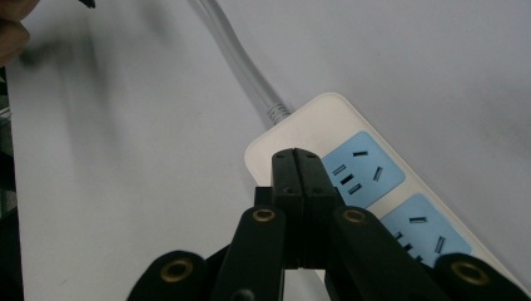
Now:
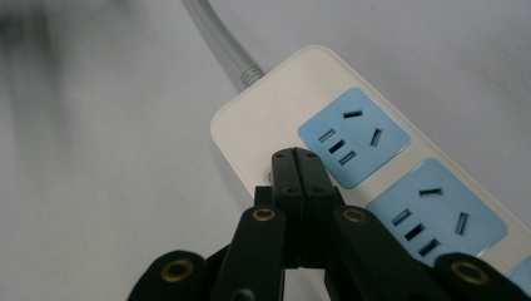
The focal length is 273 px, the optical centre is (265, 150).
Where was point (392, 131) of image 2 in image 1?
[391, 169]
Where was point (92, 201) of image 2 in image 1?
[139, 208]
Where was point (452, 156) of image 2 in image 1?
[440, 186]
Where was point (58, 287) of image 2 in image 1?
[113, 279]
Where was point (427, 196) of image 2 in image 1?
[415, 222]
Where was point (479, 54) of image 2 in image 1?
[467, 101]
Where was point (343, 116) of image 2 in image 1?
[353, 154]
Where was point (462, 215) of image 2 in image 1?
[441, 238]
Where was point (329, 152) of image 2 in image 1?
[341, 183]
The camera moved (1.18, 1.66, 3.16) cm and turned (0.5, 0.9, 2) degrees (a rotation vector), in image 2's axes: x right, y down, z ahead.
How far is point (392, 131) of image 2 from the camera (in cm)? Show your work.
In image 1: (391, 169)
Lens distortion: small
With the camera's turn undone = (391, 169) rotated by (-0.5, -0.9, -2) degrees = (387, 167)
Parallax in y = 167 - 131 = 36 px
Pixels from centre = 167 - 150 = 17 px
Depth = (focal length * move down - pixels from centre * move ahead) / parallax = (273 * 1.66 - 17 * 3.16) / 36 = (453.18 - 53.72) / 36 = 399.46 / 36 = 11.1 cm
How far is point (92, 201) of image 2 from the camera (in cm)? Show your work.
In image 1: (139, 208)
Lens distortion: small
With the camera's turn undone = (139, 208) rotated by (-0.5, -0.9, -2) degrees = (136, 215)
Parallax in x = 136 - 92 = 44 px
Pixels from centre = 136 - 265 = -129 px
Depth = (focal length * move right - pixels from centre * move ahead) / parallax = (273 * 1.18 - (-129) * 3.16) / 44 = (322.14 - (-407.64)) / 44 = 729.78 / 44 = 16.6 cm
